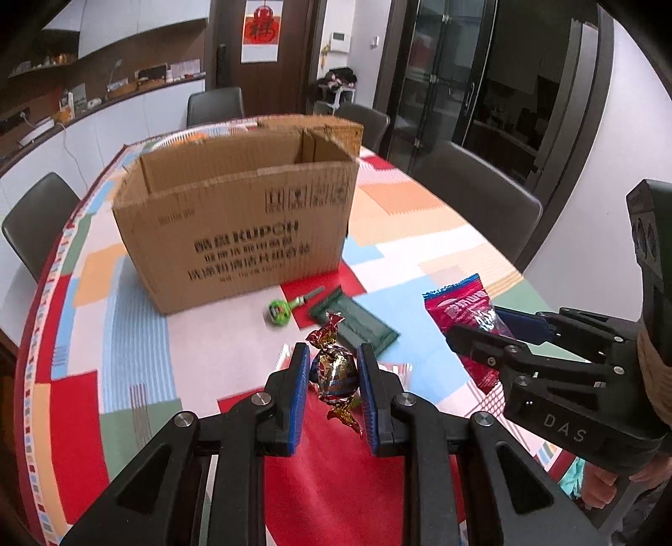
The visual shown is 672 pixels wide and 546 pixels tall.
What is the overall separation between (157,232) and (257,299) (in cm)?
14.1

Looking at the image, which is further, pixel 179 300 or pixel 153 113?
pixel 153 113

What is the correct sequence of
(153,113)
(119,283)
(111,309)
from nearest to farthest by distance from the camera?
(111,309) < (119,283) < (153,113)

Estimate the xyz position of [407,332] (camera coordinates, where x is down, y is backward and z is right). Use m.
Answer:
(0.053, -0.284, 0.085)

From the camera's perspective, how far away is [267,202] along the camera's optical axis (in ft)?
0.700

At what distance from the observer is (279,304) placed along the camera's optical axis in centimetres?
26.2

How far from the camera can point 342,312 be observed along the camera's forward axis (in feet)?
0.920

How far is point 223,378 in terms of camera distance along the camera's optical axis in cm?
22.3

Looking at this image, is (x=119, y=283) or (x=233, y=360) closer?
(x=233, y=360)

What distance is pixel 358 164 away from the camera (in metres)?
0.225

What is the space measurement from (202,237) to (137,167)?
0.150 m

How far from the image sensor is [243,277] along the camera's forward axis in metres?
0.270

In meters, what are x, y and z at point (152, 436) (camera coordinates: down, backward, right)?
(0.141, -0.166, -0.169)

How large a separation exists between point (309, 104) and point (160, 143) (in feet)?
6.471

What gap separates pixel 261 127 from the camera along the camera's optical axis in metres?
0.533

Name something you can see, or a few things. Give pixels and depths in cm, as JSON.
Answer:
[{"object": "dark green pouch", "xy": [357, 326], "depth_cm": 27.1}, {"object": "open cardboard box", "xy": [235, 227], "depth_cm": 21.8}, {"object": "green lollipop", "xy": [279, 313], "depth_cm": 25.8}, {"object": "foil-wrapped candy", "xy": [336, 374], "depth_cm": 10.7}]

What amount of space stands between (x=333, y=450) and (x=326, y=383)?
131 mm

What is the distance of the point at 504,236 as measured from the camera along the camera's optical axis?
49.2 cm
